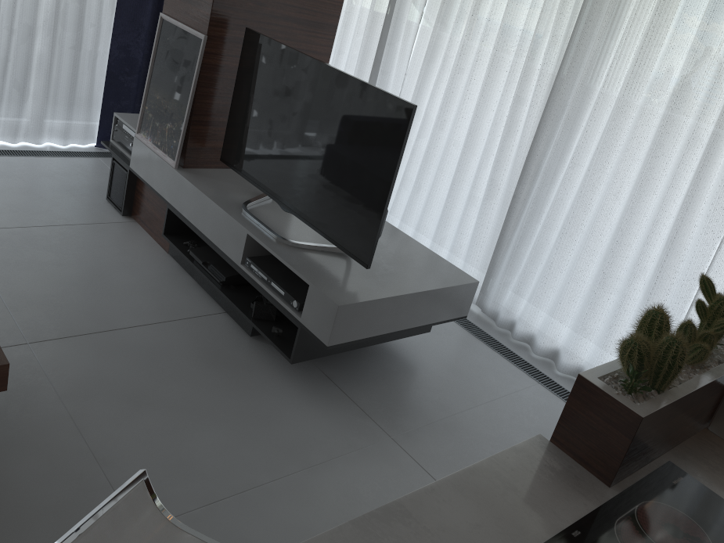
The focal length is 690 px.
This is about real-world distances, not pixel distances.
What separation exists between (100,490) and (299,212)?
142 cm

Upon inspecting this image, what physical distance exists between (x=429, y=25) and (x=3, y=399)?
313 centimetres

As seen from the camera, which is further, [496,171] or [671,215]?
[496,171]

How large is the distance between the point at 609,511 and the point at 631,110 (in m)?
2.32

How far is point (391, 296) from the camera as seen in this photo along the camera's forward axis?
9.46 ft

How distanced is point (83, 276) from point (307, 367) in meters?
1.19

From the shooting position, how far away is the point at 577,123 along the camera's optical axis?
3.53m

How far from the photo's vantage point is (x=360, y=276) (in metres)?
2.97

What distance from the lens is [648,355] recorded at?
1672 millimetres

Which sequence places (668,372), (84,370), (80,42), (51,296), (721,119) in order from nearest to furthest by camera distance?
(668,372), (84,370), (721,119), (51,296), (80,42)

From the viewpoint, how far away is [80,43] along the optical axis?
4.56m

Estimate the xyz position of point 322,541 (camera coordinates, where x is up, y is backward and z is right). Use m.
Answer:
(-0.49, -1.29, -0.07)

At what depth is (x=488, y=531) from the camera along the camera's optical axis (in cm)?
142

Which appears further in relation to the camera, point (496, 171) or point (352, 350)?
point (496, 171)

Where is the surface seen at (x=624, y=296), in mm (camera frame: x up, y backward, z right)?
(-125, -3421, 1301)

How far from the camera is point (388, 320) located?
294cm

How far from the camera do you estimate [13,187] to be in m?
4.07

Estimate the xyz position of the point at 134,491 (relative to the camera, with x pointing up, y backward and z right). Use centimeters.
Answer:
(-42, -137, -44)

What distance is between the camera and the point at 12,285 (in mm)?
3150

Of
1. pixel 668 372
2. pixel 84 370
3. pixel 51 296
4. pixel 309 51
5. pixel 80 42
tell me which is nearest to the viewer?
pixel 668 372

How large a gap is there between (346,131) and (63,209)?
78.8 inches

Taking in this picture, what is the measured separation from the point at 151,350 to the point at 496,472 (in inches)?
72.3

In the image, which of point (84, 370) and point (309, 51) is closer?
point (84, 370)
